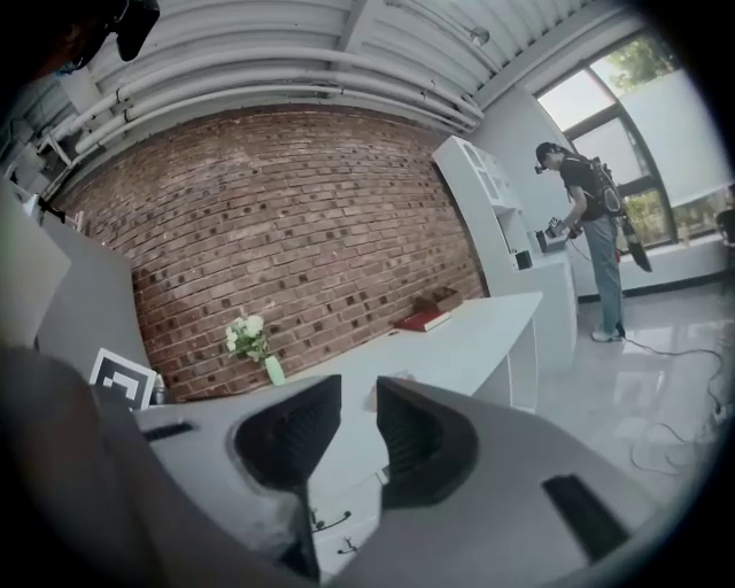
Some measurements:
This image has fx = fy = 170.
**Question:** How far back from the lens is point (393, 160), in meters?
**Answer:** 1.080 meters

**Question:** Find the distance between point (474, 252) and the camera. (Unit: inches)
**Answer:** 50.7 inches

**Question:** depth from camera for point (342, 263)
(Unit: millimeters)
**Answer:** 852 millimeters

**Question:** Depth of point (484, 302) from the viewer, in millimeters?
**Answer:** 732 millimeters

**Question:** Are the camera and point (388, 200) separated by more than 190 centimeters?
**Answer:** No

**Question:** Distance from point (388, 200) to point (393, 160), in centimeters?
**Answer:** 40.6 centimeters

